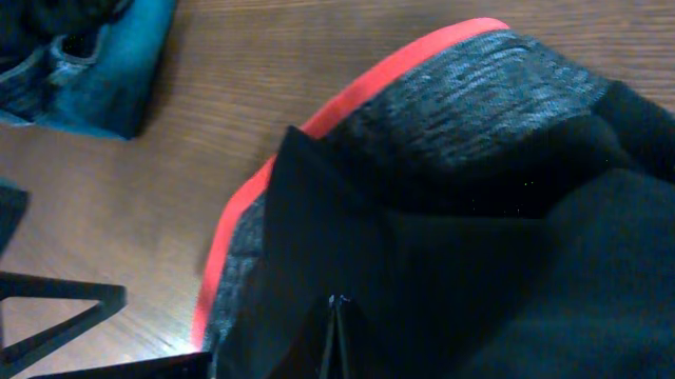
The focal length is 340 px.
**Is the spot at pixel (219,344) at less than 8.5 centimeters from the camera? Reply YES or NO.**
NO

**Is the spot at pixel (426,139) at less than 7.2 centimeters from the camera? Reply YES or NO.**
NO

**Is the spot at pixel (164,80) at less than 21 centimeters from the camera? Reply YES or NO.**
NO

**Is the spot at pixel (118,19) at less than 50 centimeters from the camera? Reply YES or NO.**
YES

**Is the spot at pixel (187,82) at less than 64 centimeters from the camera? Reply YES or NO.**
YES

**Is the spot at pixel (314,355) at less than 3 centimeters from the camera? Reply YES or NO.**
NO

